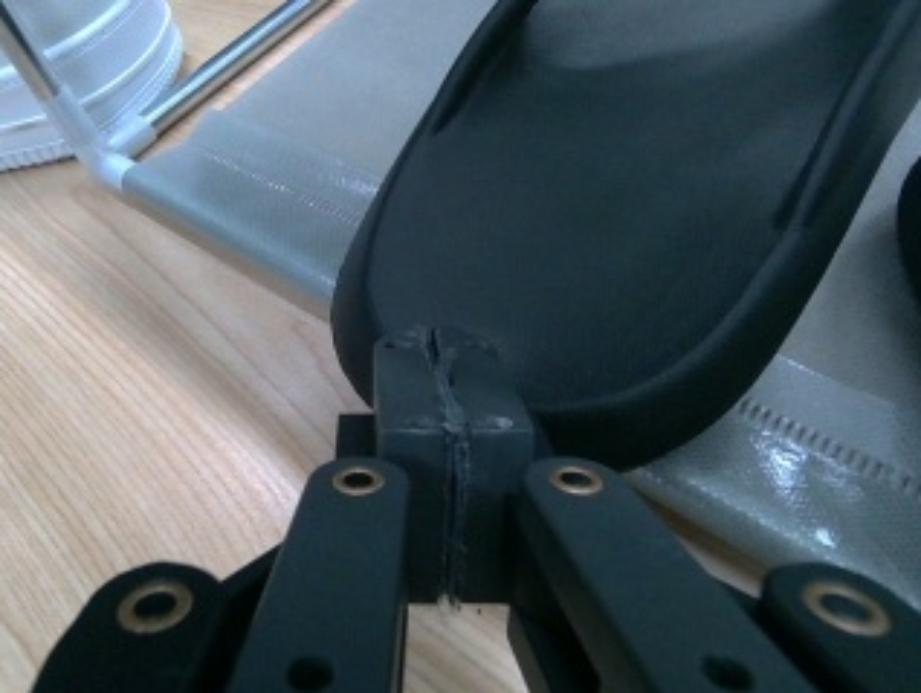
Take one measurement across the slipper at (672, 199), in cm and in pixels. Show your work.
Real span ≈ 9.3 cm
Opposite edges: (453, 71), (815, 283)
Span in pixels = √((815 - 453)² + (283 - 71)²) = 420 px
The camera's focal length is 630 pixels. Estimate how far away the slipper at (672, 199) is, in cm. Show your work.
Depth = focal length · real span / span in pixels = 630 · 9.3 / 420 = 13.9 cm
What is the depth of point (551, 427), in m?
0.103
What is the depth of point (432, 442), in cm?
7.4
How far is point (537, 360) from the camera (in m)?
0.111
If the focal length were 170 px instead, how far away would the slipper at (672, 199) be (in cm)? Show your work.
Depth = focal length · real span / span in pixels = 170 · 9.3 / 420 = 3.8 cm
